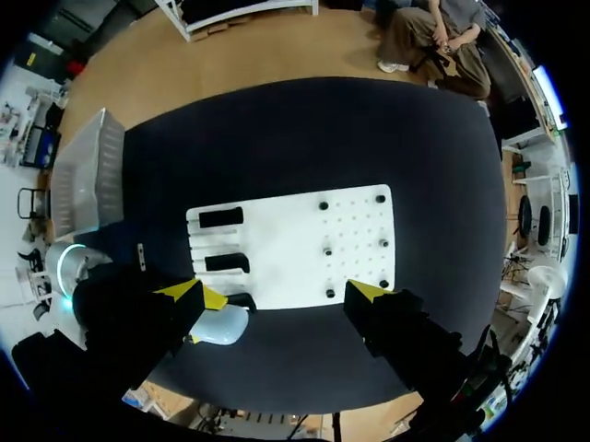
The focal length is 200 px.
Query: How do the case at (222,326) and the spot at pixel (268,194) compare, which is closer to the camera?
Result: the case at (222,326)
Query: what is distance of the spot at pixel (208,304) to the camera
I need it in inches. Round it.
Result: approximately 6 inches
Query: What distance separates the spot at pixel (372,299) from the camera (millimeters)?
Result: approximately 72 millimeters
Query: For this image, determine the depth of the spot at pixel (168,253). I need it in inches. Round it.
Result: approximately 11 inches
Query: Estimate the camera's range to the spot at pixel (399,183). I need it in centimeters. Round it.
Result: approximately 24 centimeters
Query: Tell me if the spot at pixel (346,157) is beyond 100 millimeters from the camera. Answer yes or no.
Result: yes
